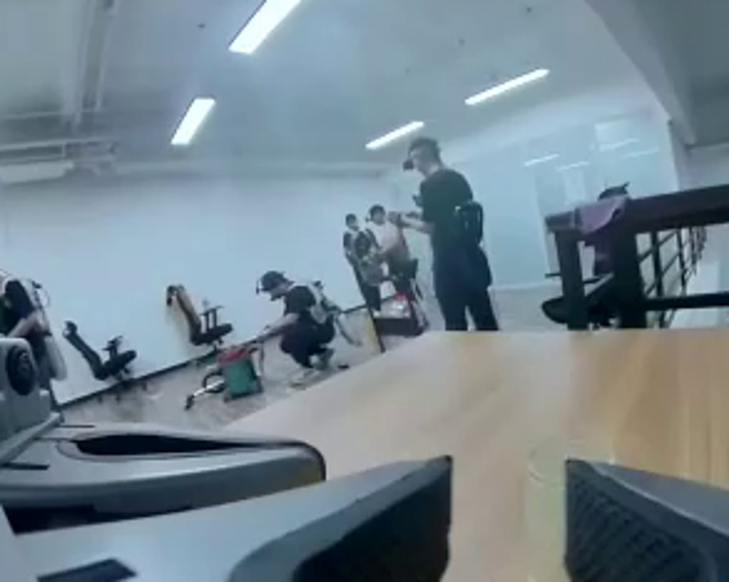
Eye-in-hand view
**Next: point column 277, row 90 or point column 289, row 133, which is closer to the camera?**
point column 277, row 90

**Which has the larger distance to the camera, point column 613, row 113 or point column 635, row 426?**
point column 613, row 113

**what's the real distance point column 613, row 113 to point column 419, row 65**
2.77 metres

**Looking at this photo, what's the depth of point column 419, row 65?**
4.66 metres

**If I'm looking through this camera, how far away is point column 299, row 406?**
0.72 metres

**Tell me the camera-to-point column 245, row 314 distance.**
5.98 metres

